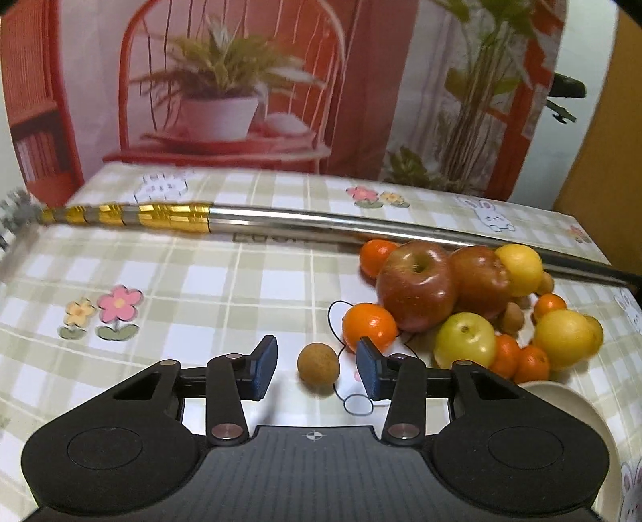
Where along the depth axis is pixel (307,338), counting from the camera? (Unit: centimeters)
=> 21.0 cm
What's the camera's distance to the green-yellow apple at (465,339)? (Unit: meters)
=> 0.177 m
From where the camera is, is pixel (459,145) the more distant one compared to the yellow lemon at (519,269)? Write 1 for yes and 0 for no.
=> 1
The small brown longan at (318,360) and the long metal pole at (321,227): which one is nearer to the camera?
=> The small brown longan
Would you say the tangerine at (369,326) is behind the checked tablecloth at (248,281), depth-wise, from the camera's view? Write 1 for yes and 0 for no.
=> 0
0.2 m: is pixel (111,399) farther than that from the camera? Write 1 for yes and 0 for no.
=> 0
